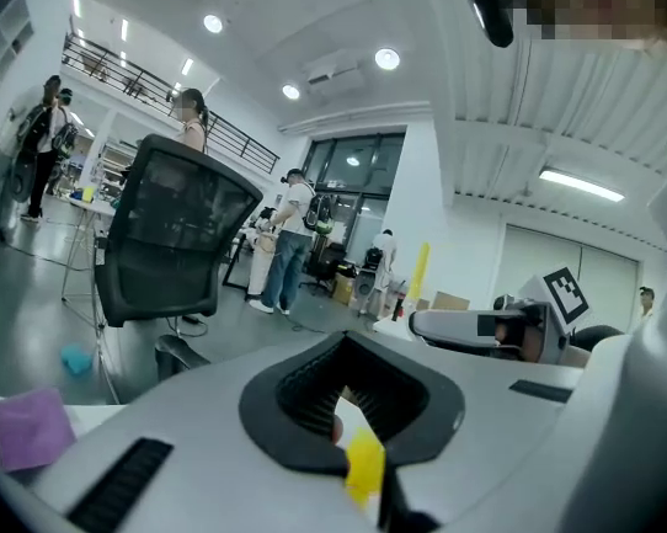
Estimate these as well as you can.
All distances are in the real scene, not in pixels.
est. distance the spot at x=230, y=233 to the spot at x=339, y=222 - 400 cm
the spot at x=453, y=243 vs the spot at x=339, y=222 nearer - The spot at x=453, y=243
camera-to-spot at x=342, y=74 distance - 301 cm
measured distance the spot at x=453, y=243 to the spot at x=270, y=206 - 509 cm
